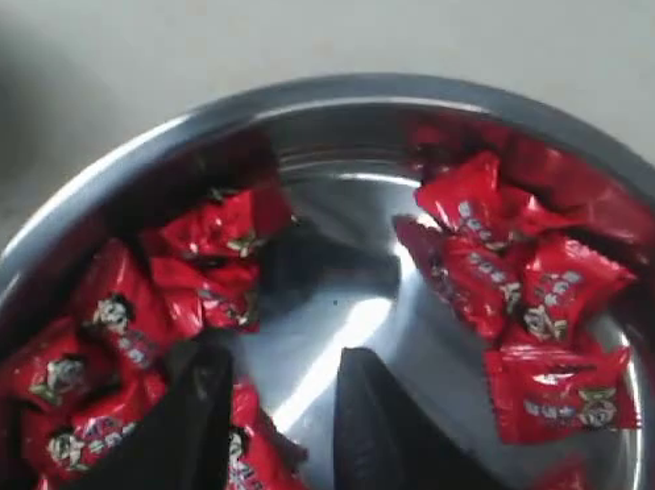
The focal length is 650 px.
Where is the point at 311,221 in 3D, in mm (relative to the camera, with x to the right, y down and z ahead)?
(-5, -7, 200)

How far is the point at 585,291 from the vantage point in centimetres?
19.1

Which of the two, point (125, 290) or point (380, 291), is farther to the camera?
point (380, 291)

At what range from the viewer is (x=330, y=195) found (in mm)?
200

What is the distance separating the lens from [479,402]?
0.703 ft

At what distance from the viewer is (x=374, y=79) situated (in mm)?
161

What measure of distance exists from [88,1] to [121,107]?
0.03 meters

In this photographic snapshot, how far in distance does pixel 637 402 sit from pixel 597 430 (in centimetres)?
1.8

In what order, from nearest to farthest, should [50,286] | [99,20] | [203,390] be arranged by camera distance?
[203,390] < [50,286] < [99,20]

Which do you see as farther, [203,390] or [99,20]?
[99,20]

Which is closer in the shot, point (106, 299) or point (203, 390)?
point (203, 390)

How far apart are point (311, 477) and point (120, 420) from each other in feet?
0.21

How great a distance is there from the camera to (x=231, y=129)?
0.16 meters

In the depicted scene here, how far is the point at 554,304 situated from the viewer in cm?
19.2

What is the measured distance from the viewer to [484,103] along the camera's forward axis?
0.17 metres

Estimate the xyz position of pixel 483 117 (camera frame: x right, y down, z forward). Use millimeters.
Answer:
(40, -33, 168)

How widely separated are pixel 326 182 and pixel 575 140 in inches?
2.75

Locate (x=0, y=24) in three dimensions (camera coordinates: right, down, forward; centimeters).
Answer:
(-9.5, -6.4, 18.3)

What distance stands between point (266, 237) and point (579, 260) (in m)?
0.09

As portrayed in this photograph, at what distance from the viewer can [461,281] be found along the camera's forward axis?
190mm

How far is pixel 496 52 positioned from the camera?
20.6 cm

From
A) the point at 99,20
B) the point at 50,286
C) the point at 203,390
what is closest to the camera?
the point at 203,390

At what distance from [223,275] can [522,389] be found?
0.10m
